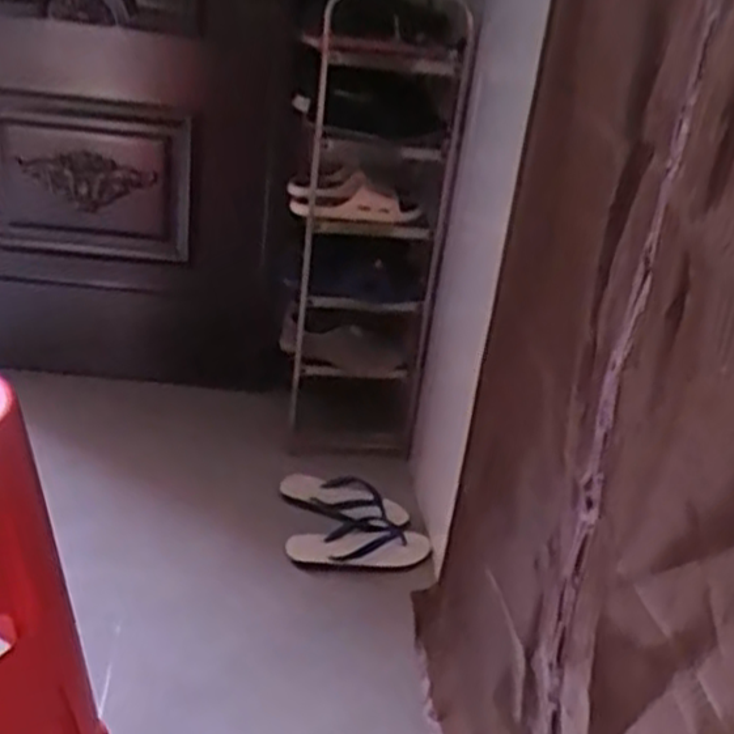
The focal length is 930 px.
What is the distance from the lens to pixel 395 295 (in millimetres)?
1920

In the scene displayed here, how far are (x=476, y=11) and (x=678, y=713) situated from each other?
1.275 m

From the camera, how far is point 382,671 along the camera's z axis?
4.699 feet

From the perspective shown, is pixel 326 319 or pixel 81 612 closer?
pixel 81 612

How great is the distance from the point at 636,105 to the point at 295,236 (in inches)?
51.36

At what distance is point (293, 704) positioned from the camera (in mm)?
1371

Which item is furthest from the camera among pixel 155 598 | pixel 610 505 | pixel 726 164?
pixel 155 598

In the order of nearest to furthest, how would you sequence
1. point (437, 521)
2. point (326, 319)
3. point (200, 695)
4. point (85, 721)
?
point (85, 721) → point (200, 695) → point (437, 521) → point (326, 319)

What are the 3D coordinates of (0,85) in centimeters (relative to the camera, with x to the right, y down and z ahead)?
(-78.6, -60.3, 198.4)

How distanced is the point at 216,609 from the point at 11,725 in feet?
1.990

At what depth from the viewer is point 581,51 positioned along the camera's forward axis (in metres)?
1.014

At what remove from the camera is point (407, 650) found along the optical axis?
1467 millimetres

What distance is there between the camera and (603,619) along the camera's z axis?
0.811 m

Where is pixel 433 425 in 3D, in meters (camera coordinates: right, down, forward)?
(0.135, 0.119, 1.869)

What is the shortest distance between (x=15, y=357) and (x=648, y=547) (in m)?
1.946

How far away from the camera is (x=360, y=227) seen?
179.8cm

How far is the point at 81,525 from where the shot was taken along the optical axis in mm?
1558

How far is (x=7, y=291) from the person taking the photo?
205.5cm

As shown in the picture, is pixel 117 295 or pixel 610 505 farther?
pixel 117 295

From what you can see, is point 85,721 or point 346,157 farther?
point 346,157

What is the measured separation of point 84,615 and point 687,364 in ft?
3.501

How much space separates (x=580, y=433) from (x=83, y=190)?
141.0 centimetres

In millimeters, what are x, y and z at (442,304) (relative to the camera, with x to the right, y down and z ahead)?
(152, -126, 1857)
